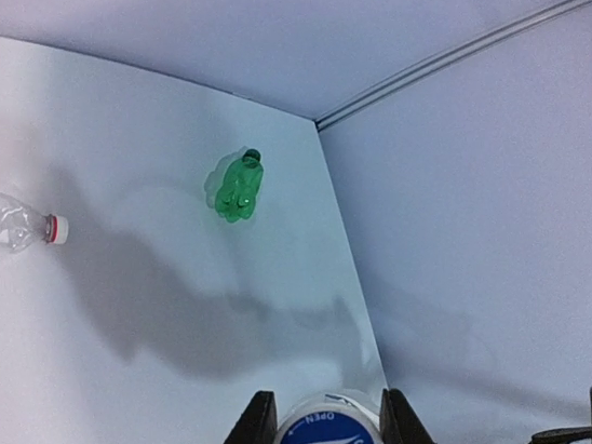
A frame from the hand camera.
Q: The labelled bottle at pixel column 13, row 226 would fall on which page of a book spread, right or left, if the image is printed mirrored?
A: Right
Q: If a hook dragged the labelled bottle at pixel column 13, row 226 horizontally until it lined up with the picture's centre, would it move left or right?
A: Right
